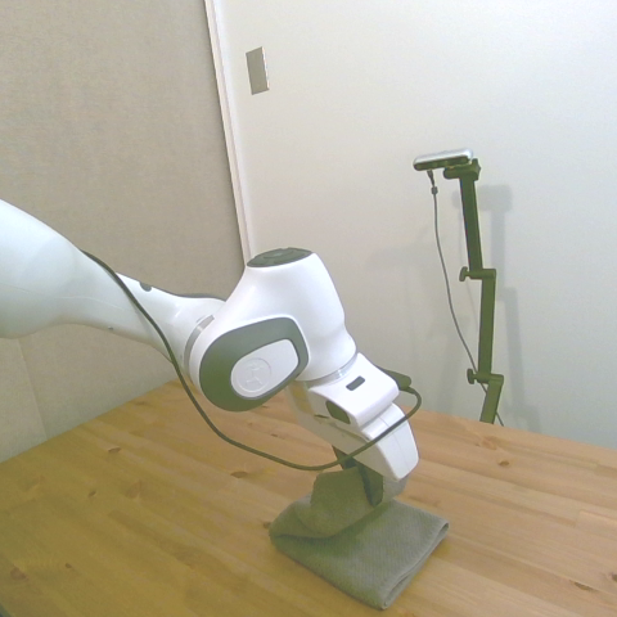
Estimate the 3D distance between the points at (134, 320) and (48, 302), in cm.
13.8
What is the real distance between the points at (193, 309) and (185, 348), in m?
0.062
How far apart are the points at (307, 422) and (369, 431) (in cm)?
15.7
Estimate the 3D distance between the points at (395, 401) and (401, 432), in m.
0.032
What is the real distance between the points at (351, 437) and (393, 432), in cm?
6.7
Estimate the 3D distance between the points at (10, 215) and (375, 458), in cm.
41.1
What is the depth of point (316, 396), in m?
0.532
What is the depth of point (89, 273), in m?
0.479
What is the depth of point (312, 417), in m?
0.628
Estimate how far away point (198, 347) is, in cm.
48.3
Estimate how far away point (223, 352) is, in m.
0.465
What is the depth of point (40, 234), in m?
0.396
